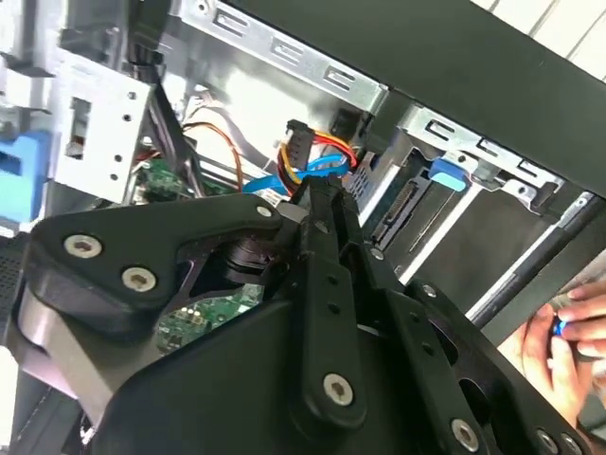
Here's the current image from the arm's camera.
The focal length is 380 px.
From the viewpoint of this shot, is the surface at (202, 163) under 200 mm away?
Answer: Nope.
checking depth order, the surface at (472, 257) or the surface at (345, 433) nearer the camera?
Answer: The surface at (345, 433).
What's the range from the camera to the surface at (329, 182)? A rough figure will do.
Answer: ~158 mm.
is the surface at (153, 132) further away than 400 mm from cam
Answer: Nope.
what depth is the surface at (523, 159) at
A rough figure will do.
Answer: ~159 mm.
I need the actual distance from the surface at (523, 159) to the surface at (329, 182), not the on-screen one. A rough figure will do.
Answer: ~83 mm.
